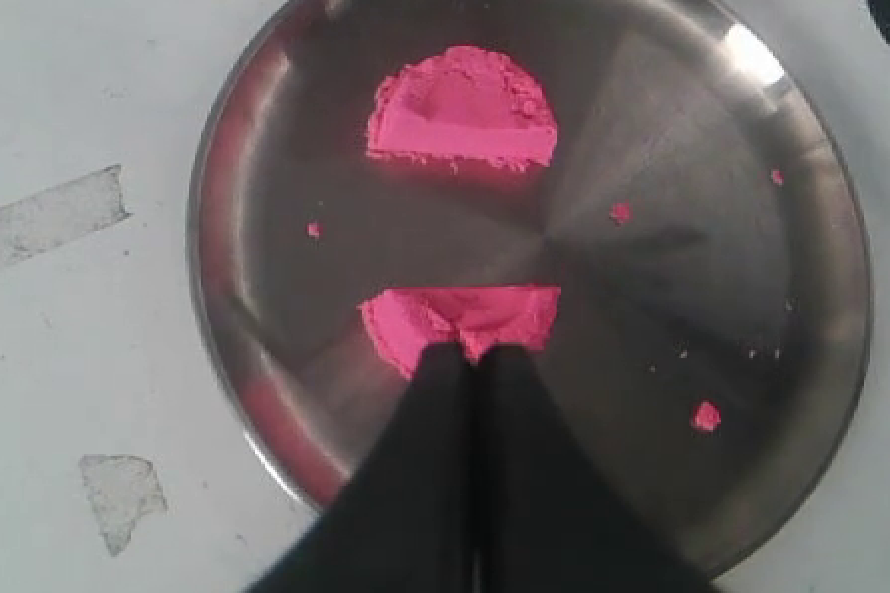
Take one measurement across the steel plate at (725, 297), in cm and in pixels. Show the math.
Actual span ≈ 26.1 cm
Edge pixels: (195, 174), (869, 293)
Span in the image = sqrt((869 - 195)^2 + (293 - 174)^2) = 684 px
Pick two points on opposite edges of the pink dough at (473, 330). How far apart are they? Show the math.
Actual span ≈ 6.4 cm
Edge pixels: (369, 334), (551, 328)
Span in the image = sqrt((551 - 369)^2 + (334 - 328)^2) = 182 px
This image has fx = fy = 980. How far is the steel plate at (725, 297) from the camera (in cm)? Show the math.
Distance from the camera = focal length * actual span / span in the image = 980 * 26.1 / 684 = 37.4 cm
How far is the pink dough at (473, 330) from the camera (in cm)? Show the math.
Distance from the camera = focal length * actual span / span in the image = 980 * 6.4 / 182 = 34.5 cm
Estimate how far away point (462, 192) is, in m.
0.375
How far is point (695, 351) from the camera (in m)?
0.373
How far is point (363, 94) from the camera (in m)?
0.378
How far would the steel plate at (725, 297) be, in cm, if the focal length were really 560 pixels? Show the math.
Distance from the camera = focal length * actual span / span in the image = 560 * 26.1 / 684 = 21.4 cm
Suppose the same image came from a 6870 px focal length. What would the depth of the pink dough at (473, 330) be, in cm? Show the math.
Distance from the camera = focal length * actual span / span in the image = 6870 * 6.4 / 182 = 241.6 cm
